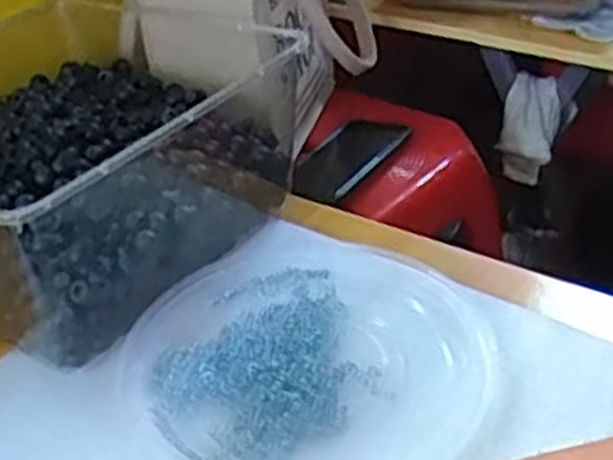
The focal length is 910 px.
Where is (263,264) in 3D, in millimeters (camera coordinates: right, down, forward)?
(-35, 27, 724)

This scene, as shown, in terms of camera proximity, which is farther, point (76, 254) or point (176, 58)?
point (176, 58)

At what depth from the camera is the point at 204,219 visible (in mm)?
703

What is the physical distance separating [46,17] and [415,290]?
0.46 metres

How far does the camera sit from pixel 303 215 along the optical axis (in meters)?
0.81

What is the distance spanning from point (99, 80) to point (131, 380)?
32.4 cm

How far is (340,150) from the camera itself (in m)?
1.08

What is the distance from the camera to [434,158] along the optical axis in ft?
3.20

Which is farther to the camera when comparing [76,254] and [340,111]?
[340,111]

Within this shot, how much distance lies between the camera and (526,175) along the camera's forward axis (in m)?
1.17

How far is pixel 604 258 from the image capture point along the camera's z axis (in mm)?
1214

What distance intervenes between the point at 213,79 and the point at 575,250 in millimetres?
612

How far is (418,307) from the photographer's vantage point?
669 mm

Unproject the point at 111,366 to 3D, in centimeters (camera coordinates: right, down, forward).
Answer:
(-13.9, 9.7, 64.4)

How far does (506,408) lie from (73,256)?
310mm

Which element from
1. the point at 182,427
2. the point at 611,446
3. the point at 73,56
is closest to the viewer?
the point at 611,446

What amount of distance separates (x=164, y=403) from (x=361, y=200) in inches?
15.75

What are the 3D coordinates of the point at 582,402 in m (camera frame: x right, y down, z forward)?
(0.178, 0.111, 0.596)

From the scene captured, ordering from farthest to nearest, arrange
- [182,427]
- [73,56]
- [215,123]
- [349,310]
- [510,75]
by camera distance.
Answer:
[510,75] > [73,56] > [215,123] > [349,310] > [182,427]

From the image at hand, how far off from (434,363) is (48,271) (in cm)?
27.4

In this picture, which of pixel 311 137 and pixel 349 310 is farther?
pixel 311 137

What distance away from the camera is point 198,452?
56.9cm

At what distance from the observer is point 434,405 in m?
0.60
